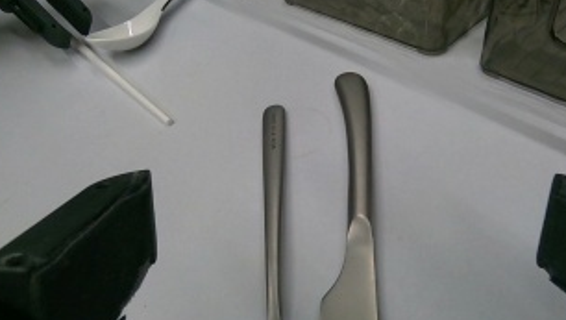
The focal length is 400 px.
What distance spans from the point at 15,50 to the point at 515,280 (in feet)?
1.369

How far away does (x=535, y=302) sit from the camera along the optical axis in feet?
0.452

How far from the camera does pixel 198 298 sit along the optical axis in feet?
0.551

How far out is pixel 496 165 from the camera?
7.04 inches

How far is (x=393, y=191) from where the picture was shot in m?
0.182

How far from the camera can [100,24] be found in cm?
36.6

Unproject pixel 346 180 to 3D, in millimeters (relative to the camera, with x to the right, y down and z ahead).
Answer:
(31, 10, 193)

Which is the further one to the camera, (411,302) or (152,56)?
(152,56)

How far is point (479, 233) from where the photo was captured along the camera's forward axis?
159 millimetres

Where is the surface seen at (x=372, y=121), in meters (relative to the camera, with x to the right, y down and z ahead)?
(0.049, -0.021, 0.215)

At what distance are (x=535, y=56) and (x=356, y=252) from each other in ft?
0.445

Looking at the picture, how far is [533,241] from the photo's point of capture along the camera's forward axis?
0.152 meters

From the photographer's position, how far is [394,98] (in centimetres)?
22.2

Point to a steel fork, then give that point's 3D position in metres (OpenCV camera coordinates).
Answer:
[274,209], at (-0.004, 0.023, 0.187)

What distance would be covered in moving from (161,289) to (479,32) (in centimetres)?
23.4

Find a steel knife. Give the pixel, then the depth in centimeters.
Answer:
[356,209], 17.8 centimeters

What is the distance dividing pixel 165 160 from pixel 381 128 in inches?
4.75

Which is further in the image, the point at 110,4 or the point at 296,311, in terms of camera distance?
the point at 110,4

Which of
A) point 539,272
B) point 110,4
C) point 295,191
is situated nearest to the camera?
point 539,272
